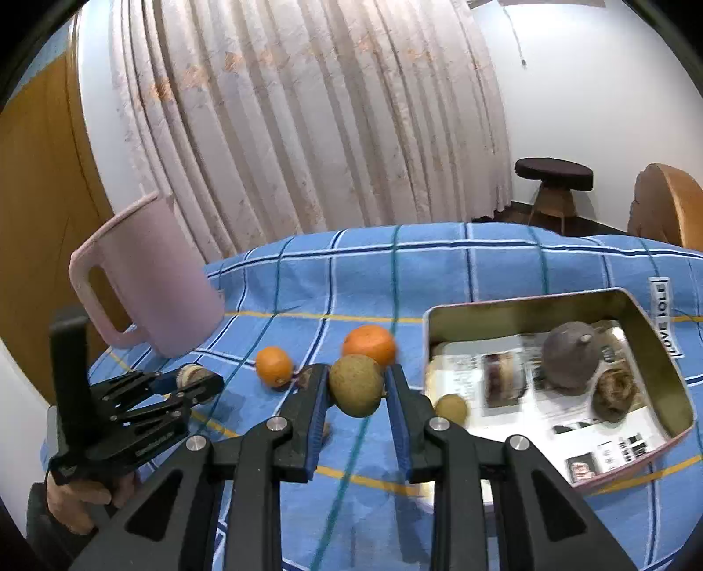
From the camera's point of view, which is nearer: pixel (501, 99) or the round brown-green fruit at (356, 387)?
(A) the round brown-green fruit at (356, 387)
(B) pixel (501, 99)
(A) the round brown-green fruit at (356, 387)
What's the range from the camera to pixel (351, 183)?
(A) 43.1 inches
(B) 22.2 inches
(A) 43.1 inches
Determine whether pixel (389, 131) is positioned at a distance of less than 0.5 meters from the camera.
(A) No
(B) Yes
(A) No
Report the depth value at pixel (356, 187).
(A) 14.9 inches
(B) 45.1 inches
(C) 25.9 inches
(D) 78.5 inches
(B) 45.1 inches
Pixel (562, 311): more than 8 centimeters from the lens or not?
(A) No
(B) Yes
(B) Yes
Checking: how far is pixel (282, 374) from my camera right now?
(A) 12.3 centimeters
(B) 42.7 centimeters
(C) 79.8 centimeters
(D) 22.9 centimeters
(D) 22.9 centimeters
